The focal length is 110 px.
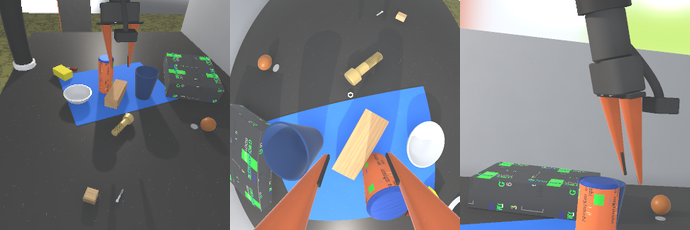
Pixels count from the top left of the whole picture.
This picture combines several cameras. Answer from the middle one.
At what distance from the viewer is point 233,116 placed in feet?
0.640

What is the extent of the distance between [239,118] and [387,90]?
0.349 m

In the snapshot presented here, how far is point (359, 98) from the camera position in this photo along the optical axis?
226mm

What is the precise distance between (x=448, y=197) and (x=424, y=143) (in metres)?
0.253

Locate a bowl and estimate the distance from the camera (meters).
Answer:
[425,144], 0.202 meters

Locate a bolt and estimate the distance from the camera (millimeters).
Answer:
(362, 69), 205 millimeters

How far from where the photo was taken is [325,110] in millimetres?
232

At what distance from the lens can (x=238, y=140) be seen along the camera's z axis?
19.0 centimetres

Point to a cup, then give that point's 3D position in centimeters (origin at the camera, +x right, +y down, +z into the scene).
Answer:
(291, 149), at (-10.6, 6.5, 19.9)

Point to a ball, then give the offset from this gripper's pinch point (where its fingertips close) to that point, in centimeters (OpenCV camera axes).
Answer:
[264, 62], offset (-22.1, -16.8, 12.9)

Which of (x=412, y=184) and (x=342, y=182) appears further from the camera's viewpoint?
(x=342, y=182)

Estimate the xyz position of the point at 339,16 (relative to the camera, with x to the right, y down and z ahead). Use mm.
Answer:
(-24, -283, 244)

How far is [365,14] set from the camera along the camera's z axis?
0.236 meters

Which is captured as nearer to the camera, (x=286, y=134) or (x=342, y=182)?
(x=286, y=134)

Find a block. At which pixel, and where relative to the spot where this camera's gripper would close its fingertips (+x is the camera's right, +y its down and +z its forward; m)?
[360,144], offset (0.015, 0.014, 0.091)

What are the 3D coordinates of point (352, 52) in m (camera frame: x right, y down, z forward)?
(0.015, -0.144, 0.234)

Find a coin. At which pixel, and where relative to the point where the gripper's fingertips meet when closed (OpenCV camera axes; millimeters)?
[276, 67], offset (-199, -160, 159)

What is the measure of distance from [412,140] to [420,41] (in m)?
0.265

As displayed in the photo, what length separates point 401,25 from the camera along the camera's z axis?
0.735ft

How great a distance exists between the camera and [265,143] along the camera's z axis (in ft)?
0.462

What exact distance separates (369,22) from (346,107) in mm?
243

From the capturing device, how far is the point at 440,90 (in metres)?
0.207

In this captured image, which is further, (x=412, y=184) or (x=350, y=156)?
(x=350, y=156)
